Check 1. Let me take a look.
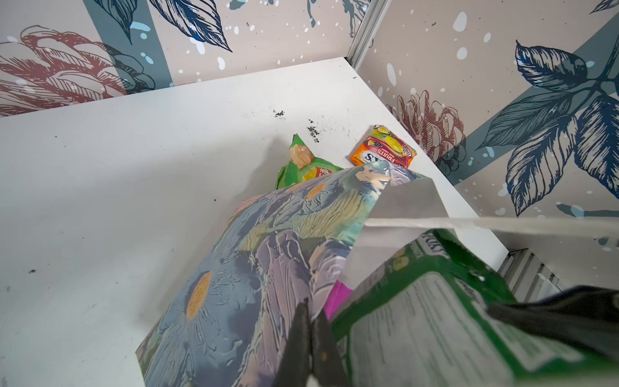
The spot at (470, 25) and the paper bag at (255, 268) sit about 65.7 centimetres from each other.
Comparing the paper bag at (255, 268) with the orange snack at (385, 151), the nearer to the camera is the paper bag.
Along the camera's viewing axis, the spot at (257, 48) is 54.3 centimetres out.
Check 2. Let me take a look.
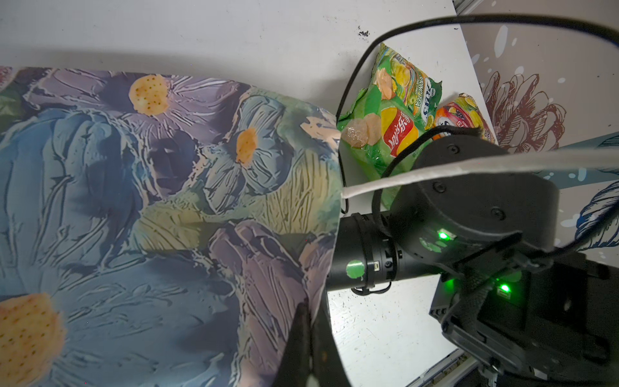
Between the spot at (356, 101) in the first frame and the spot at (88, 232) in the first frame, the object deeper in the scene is the spot at (356, 101) in the first frame.
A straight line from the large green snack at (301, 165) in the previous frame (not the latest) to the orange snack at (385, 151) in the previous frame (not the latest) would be 23.4 centimetres long.
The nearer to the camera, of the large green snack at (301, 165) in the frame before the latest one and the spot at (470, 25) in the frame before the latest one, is the large green snack at (301, 165) in the frame before the latest one.
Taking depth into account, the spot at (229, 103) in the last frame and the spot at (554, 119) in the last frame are 69.0 centimetres apart.
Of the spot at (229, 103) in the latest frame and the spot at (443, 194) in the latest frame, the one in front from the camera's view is the spot at (443, 194) in the latest frame.
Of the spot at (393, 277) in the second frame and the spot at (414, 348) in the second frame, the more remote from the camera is the spot at (414, 348) in the second frame.
